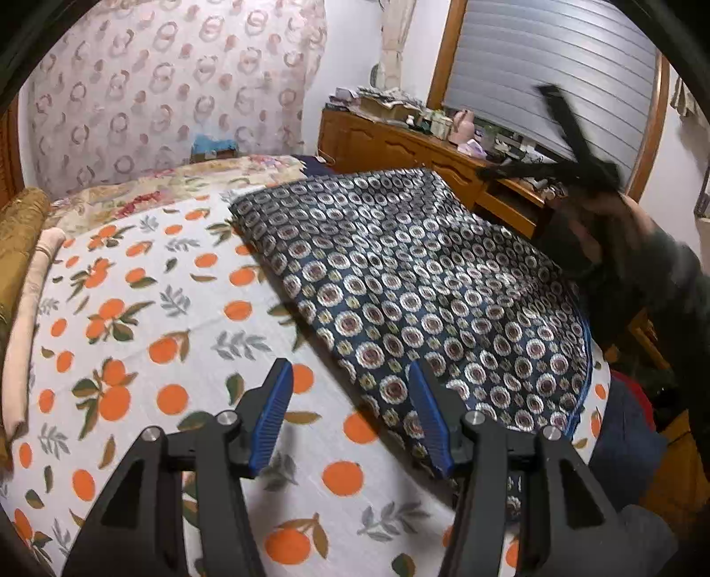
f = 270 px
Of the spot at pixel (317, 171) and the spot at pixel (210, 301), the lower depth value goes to the spot at pixel (210, 301).
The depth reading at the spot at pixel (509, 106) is 1.146 metres.
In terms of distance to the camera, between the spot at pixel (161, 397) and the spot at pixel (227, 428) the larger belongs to the spot at pixel (161, 397).
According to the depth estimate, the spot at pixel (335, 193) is 0.291 metres from the camera.
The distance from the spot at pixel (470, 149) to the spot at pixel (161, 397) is 1.460 metres.
